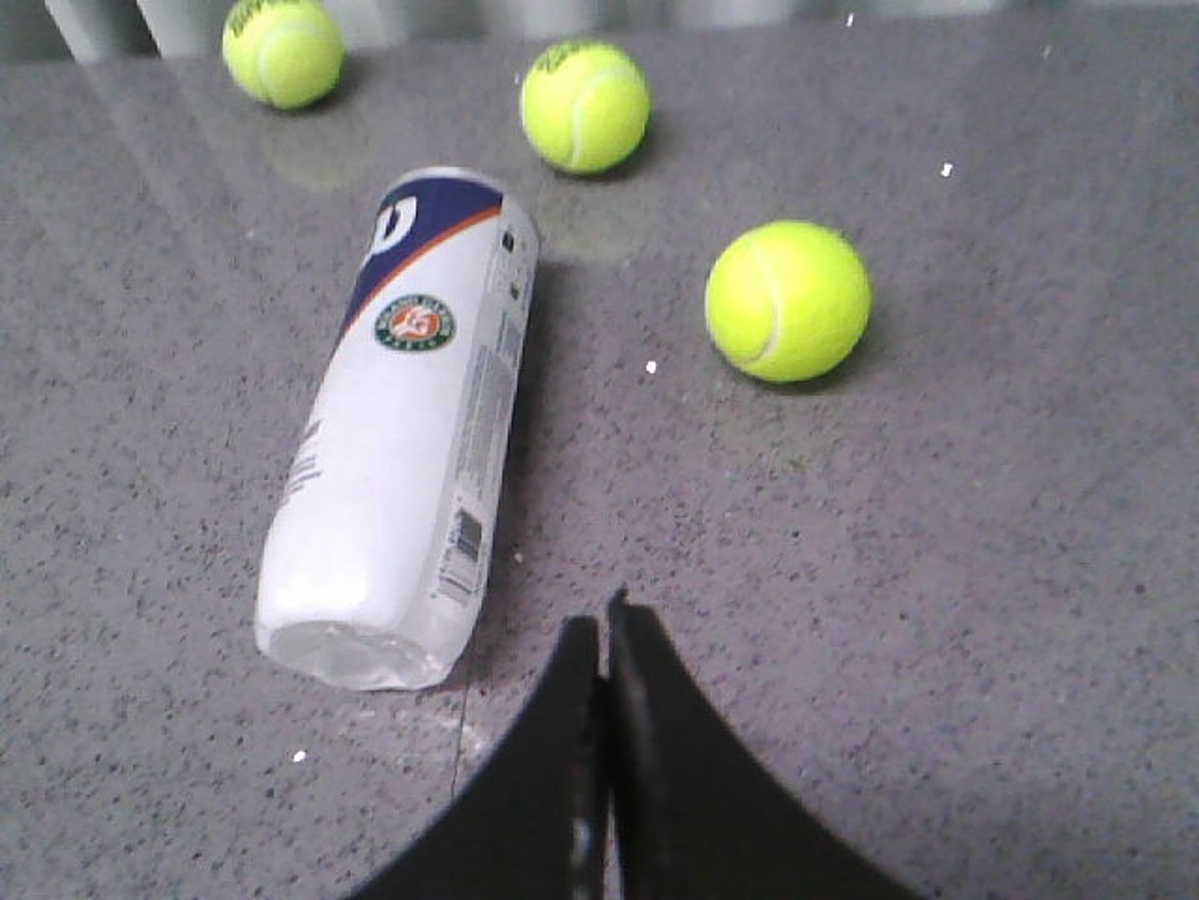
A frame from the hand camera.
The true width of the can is 6.9 centimeters.
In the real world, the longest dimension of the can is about 21.3 centimeters.
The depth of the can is 28.1 centimeters.
